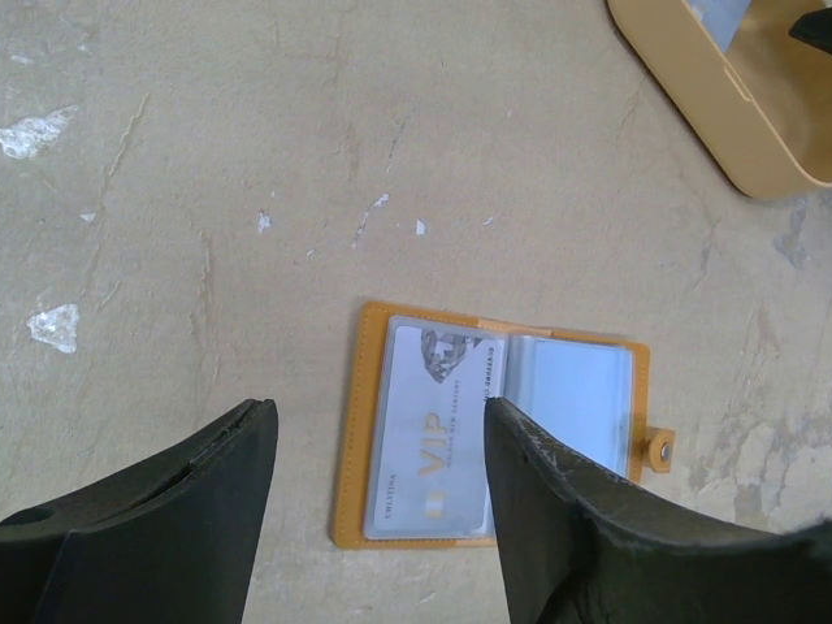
Q1. How far laterally do the gripper fingers have to travel to be aligned with the card holder at column 438, row 360? Give it in centimetres. Roughly is fine.
A1. My estimate is 2 centimetres right.

Q2. If we only count the gripper's forward direction, how far is the card holder at column 438, row 360 from the fingertips? Give it in centimetres. Roughly is fine.
A2. It's 7 centimetres.

Q3. Relative to where the hand is now, is the tan tray at column 794, row 129 left or right?
A3. right

